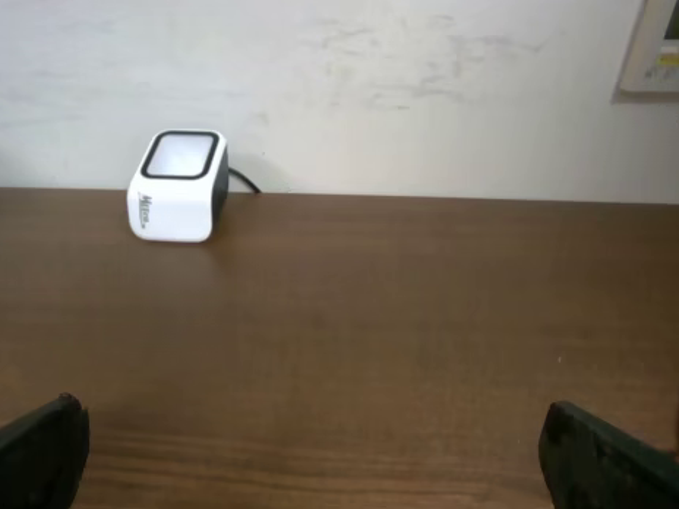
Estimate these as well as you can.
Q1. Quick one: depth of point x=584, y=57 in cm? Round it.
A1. approximately 56 cm

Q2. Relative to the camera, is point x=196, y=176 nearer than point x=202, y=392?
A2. no

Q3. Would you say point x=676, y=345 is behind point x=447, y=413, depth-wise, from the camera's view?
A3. yes

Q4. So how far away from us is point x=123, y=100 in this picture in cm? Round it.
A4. approximately 57 cm

